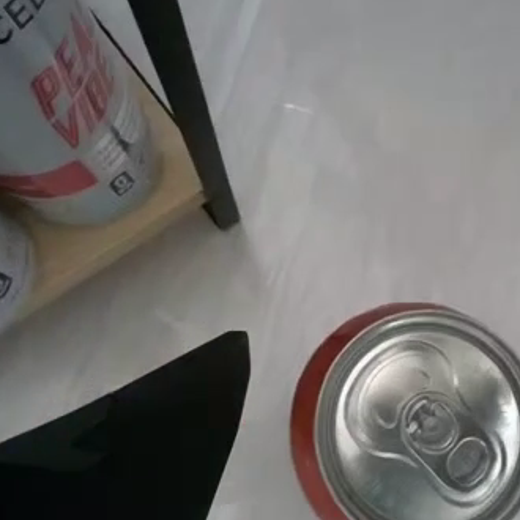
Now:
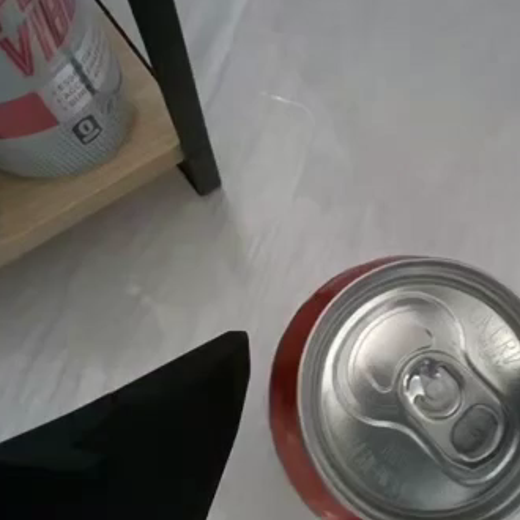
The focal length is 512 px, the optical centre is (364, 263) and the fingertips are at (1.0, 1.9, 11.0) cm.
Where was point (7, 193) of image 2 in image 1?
[52, 240]
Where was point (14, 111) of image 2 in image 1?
[61, 175]
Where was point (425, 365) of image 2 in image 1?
[424, 404]
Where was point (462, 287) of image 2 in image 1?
[458, 334]
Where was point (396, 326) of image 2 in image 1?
[399, 370]
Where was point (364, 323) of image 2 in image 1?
[371, 367]
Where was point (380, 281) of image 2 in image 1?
[386, 329]
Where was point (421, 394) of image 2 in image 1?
[419, 429]
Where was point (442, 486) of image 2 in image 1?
[440, 508]
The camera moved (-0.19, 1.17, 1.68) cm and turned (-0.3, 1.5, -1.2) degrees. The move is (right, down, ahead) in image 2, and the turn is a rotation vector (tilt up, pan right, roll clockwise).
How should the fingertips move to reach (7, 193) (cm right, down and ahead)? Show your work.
Match in image 1: (52, 240)
Lens distortion: small
Corrected for the turn = (52, 240) rotated by (0.3, -1.5, 1.2) degrees = (34, 230)
Shift in y = 230 − 193 = 37 px
Pixels from centre = 230 − 263 = -33 px
Depth = (focal length × move down − pixels from centre × move ahead) ÷ shift = (512 × 1.17 − (-33) × 1.68) ÷ 37 = (599.04 − (-55.44)) ÷ 37 = 654.48 ÷ 37 = 17.7 cm
Right of the camera ≈ -12.5 cm
Down from the camera ≈ -2.5 cm
Offset = (right, down, depth) − fingertips = (-12.5, -2.5, 17.7) − (1.0, 1.9, 11.0) = (-13.5, -4.4, 6.7) cm
Between the fingers? no
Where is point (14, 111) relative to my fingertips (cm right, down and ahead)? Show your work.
Match in image 1: (61, 175)
Lens distortion: small
Corrected for the turn = (61, 175) rotated by (0.3, -1.5, 1.2) degrees = (44, 164)
Shift in y = 164 − 111 = 53 px
Pixels from centre = 164 − 263 = -99 px
Depth = (focal length × move down − pixels from centre × move ahead) ÷ shift = (512 × 1.17 − (-99) × 1.68) ÷ 53 = (599.04 − (-166.32)) ÷ 53 = 765.36 ÷ 53 = 14.4 cm
Right of the camera ≈ -10.0 cm
Down from the camera ≈ -4.4 cm
Offset = (right, down, depth) − fingertips = (-10.0, -4.4, 14.4) − (1.0, 1.9, 11.0) = (-11.0, -6.3, 3.4) cm
Between the fingers? no
